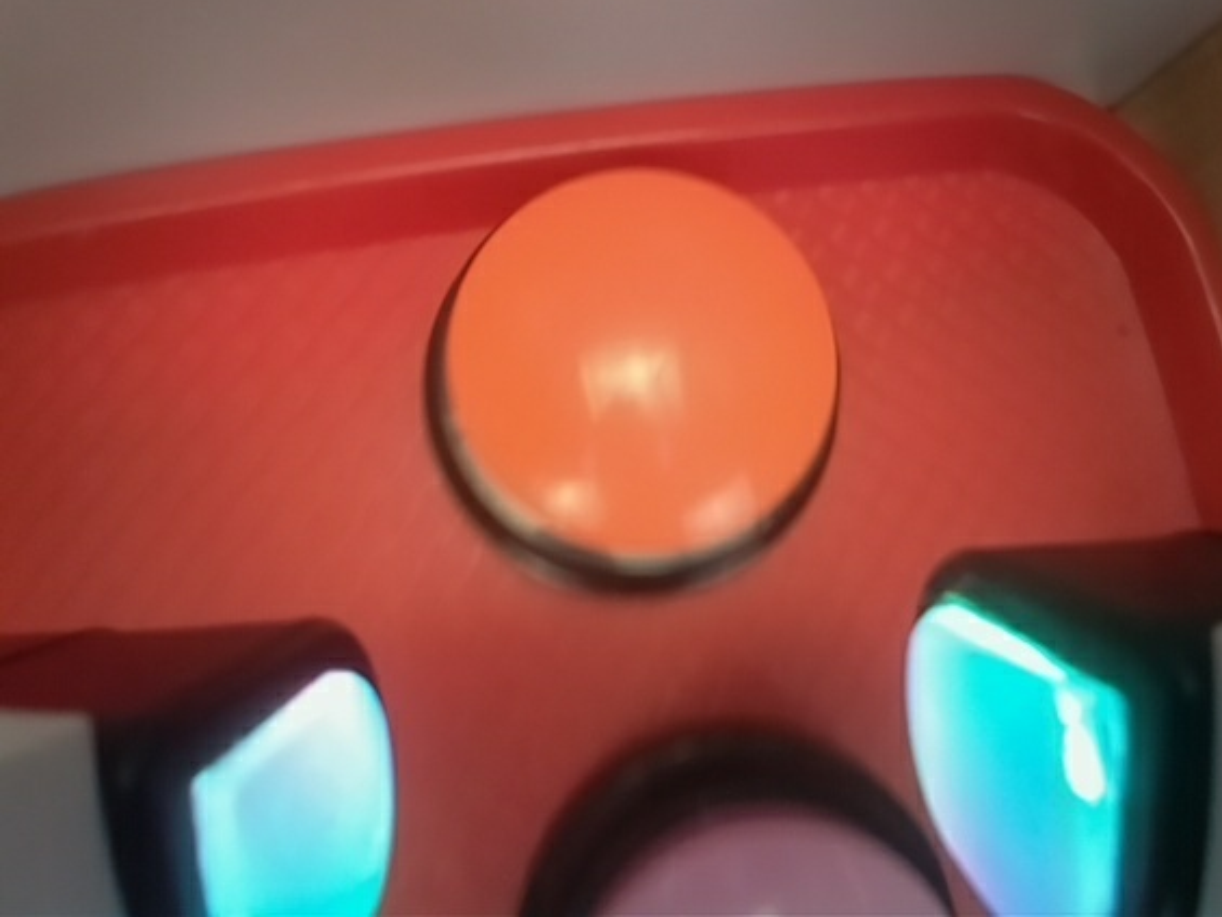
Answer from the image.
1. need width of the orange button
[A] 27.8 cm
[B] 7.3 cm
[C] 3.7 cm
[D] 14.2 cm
[B]
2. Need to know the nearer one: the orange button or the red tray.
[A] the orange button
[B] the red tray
[A]
